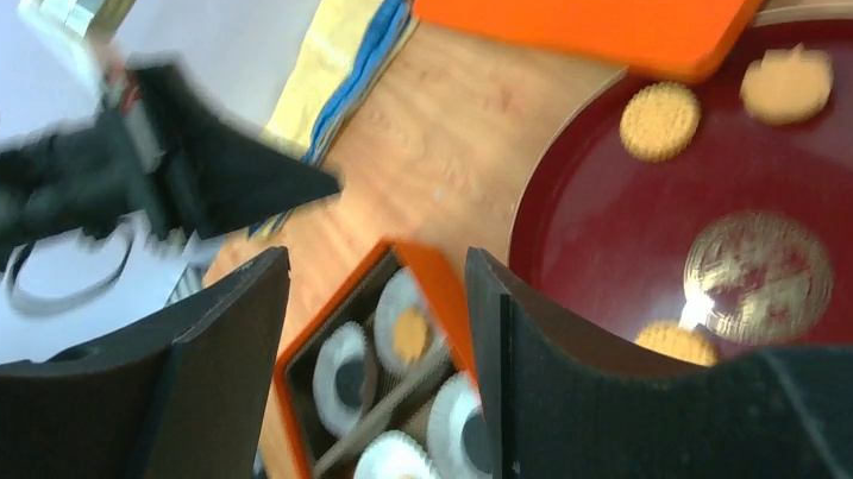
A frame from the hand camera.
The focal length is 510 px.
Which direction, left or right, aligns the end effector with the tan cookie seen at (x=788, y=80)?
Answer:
right
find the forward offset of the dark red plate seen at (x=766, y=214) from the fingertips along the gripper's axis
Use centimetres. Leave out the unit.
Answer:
9.8
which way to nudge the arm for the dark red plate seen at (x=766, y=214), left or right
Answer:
right
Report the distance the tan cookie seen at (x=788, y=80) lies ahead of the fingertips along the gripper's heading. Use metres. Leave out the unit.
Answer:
0.153
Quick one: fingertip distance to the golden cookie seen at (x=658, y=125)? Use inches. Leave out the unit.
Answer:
10.5
